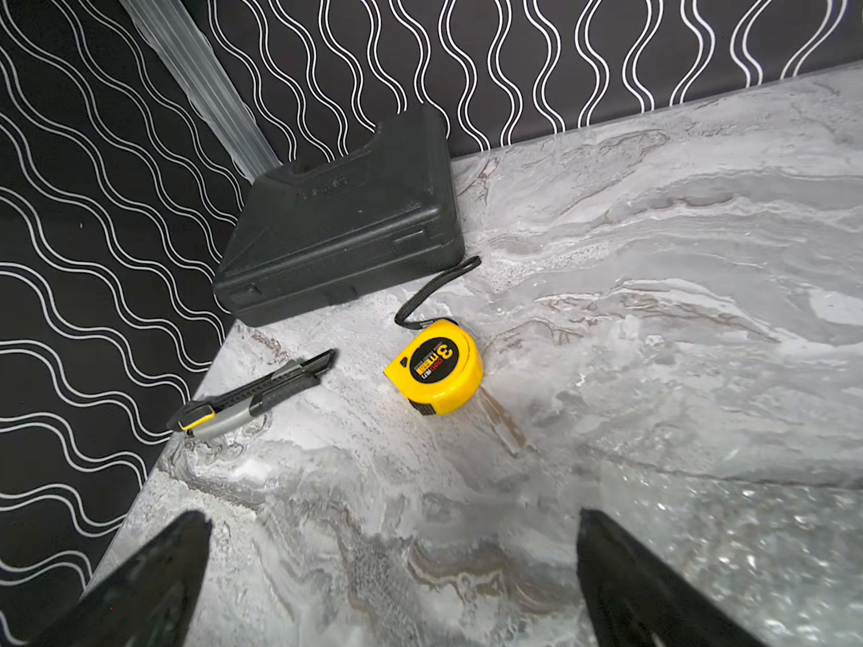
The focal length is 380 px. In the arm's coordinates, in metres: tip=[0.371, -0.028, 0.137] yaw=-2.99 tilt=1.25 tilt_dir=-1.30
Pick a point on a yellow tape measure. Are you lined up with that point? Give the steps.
Yellow tape measure: at (440, 367)
Going straight down, the gripper lands at: (489, 623)
Gap right in the image ≈ -0.005 m
Gap up in the image ≈ 0.124 m
Image right, in the arm's axes = (cos(yaw), sin(yaw)) = (cos(-2.99), sin(-2.99)) = (-0.989, -0.151)
Image up, in the arm's axes = (-sin(yaw), cos(yaw)) = (0.151, -0.989)
Move = gap right × image right + gap up × image up = -0.005 × (-0.989, -0.151) + 0.124 × (0.151, -0.989) = (0.024, -0.122) m
Target = tip + move = (0.371, -0.028) + (0.024, -0.122) = (0.395, -0.150) m
Distance to move = √(0.024² + (-0.122)²) = 0.124 m
Lined up (within 0.02 m)? 0.124 ≥ 0.02, so no
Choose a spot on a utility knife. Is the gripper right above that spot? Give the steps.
Utility knife: at (254, 393)
Going straight down, the gripper lands at: (489, 623)
Gap right in the image ≈ -0.175 m
Gap up in the image ≈ 0.159 m
Image right, in the arm's axes = (cos(yaw), sin(yaw)) = (cos(-2.99), sin(-2.99)) = (-0.989, -0.151)
Image up, in the arm's axes = (-sin(yaw), cos(yaw)) = (0.151, -0.989)
Move = gap right × image right + gap up × image up = -0.175 × (-0.989, -0.151) + 0.159 × (0.151, -0.989) = (0.197, -0.131) m
Target = tip + move = (0.371, -0.028) + (0.197, -0.131) = (0.568, -0.159) m
Distance to move = √(0.197² + (-0.131)²) = 0.237 m
Lined up (within 0.02 m)? 0.237 ≥ 0.02, so no
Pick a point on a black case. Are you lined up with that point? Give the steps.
Black case: at (349, 230)
Going straight down, the gripper lands at: (489, 623)
Gap right in the image ≈ -0.065 m
Gap up in the image ≈ 0.251 m
Image right, in the arm's axes = (cos(yaw), sin(yaw)) = (cos(-2.99), sin(-2.99)) = (-0.989, -0.151)
Image up, in the arm's axes = (-sin(yaw), cos(yaw)) = (0.151, -0.989)
Move = gap right × image right + gap up × image up = -0.065 × (-0.989, -0.151) + 0.251 × (0.151, -0.989) = (0.102, -0.238) m
Target = tip + move = (0.371, -0.028) + (0.102, -0.238) = (0.473, -0.266) m
Distance to move = √(0.102² + (-0.238)²) = 0.259 m
Lined up (within 0.02 m)? 0.259 ≥ 0.02, so no
